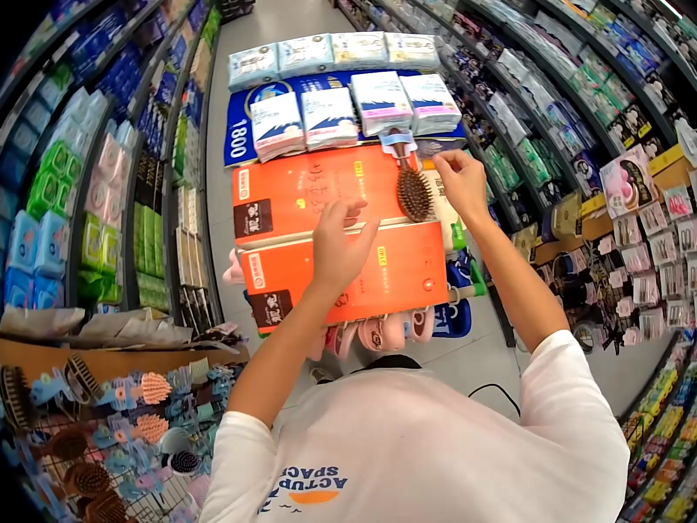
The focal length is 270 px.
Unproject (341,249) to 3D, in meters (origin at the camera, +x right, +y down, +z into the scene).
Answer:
(-0.009, -0.014, 0.324)

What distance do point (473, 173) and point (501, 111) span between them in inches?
44.75

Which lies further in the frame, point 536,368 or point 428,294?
point 428,294

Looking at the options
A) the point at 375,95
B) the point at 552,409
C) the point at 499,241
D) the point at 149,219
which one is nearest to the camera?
the point at 552,409

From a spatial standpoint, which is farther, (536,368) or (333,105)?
(333,105)

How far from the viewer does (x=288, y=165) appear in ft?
1.622

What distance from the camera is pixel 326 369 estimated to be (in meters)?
1.371

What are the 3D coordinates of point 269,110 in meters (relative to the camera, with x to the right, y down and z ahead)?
(-0.159, -0.294, 0.447)

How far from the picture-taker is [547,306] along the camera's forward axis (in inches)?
10.97

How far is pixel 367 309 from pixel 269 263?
0.198m

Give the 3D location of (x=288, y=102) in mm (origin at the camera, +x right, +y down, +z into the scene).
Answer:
(-124, -311, 451)

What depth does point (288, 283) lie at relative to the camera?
1.560 feet

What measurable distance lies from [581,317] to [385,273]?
101.8 cm

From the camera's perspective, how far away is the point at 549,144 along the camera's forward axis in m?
0.832

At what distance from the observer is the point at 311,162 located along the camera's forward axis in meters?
0.497

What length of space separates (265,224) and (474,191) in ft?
1.192

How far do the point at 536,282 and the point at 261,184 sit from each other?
19.51 inches

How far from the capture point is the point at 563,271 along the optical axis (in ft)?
2.897

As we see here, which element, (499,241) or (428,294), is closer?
(499,241)

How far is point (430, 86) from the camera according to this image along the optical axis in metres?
0.447

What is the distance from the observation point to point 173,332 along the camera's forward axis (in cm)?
65.9

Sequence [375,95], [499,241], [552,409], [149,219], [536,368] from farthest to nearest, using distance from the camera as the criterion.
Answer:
1. [149,219]
2. [375,95]
3. [499,241]
4. [536,368]
5. [552,409]

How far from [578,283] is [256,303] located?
3.694 feet
